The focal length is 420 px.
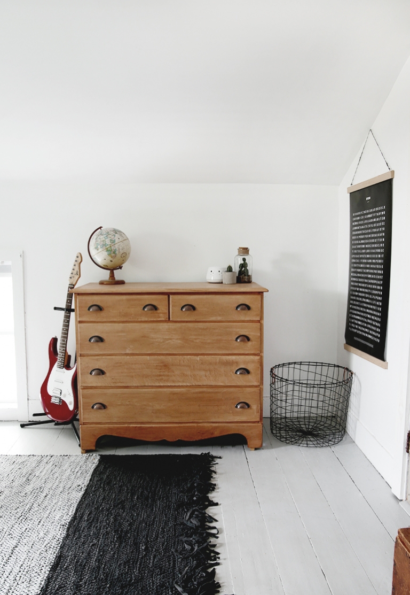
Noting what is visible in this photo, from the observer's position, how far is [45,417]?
118 inches

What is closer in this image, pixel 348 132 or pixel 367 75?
pixel 367 75

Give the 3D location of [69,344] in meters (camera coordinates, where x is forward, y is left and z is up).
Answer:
(2.96, 0.95, -0.33)

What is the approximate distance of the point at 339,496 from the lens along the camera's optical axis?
2049 millimetres

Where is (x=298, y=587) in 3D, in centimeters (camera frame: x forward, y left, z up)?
(150, -33, -103)

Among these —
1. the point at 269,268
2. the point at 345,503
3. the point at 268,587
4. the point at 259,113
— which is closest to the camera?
the point at 268,587

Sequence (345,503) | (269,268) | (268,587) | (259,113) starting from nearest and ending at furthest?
(268,587) → (345,503) → (259,113) → (269,268)

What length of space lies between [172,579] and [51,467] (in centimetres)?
110

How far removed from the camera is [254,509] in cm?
196

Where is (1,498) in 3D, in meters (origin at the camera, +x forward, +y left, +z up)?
(2.04, 0.99, -0.97)

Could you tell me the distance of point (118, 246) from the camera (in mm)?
2619

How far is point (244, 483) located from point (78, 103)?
218 centimetres

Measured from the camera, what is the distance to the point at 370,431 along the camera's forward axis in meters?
2.42

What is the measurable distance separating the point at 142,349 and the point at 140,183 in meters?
1.16

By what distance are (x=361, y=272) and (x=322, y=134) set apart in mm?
854

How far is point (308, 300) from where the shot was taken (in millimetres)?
2994

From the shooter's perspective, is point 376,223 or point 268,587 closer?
point 268,587

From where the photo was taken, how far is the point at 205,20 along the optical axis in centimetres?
179

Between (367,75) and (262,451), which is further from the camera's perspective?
(262,451)

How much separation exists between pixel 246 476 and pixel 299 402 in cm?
93

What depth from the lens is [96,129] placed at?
244 cm

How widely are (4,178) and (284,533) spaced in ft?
8.75

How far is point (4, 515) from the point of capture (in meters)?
1.90
